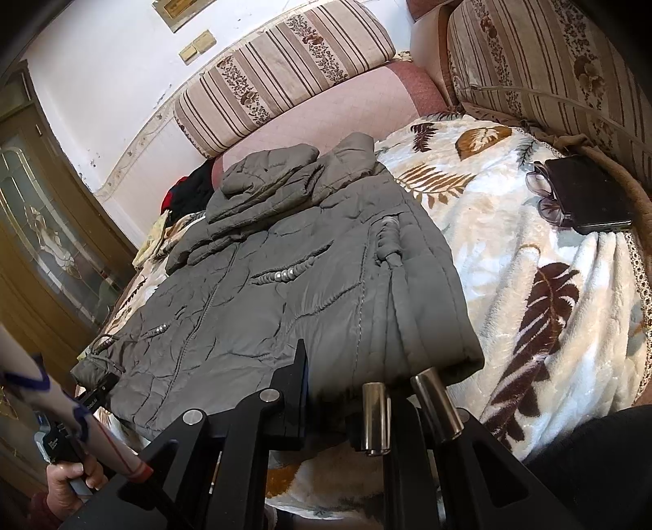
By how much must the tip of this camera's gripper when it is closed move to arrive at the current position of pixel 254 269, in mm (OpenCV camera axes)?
(-82, -50, 162)

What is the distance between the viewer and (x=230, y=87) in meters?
0.598

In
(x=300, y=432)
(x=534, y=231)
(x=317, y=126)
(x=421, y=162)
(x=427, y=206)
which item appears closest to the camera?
(x=300, y=432)

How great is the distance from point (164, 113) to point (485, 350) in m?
1.335

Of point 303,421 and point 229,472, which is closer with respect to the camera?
point 229,472

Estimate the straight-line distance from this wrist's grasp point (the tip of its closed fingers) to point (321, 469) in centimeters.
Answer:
9.5

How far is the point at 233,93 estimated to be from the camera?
609mm

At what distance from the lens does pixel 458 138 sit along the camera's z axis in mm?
366

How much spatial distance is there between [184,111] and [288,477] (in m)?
1.002

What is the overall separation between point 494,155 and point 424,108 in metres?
0.393

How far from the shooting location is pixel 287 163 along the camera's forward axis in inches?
16.70

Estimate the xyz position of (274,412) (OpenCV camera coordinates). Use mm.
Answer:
(-15, 42, 72)

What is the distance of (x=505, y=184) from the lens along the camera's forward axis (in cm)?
22.1

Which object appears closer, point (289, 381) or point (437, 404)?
point (437, 404)

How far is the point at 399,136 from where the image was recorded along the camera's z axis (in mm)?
522

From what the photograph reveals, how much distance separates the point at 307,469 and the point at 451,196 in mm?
311

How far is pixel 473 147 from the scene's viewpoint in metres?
0.318

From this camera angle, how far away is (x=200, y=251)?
440 millimetres

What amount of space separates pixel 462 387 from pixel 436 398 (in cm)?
8.0

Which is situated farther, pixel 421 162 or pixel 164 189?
pixel 164 189

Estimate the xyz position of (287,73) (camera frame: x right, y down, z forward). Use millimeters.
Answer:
(-107, -643, 575)

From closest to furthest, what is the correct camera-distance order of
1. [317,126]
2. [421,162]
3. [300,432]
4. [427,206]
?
[300,432]
[427,206]
[421,162]
[317,126]

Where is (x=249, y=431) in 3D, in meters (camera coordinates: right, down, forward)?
(-0.021, 0.043, 0.060)

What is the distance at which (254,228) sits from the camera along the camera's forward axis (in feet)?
1.319

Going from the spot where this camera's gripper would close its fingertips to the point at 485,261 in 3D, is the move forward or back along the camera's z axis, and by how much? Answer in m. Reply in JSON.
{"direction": "forward", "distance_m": 0.039}

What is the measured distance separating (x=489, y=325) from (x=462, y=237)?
0.095 m

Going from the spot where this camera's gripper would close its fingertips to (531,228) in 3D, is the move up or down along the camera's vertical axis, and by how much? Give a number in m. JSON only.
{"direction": "up", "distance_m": 0.079}
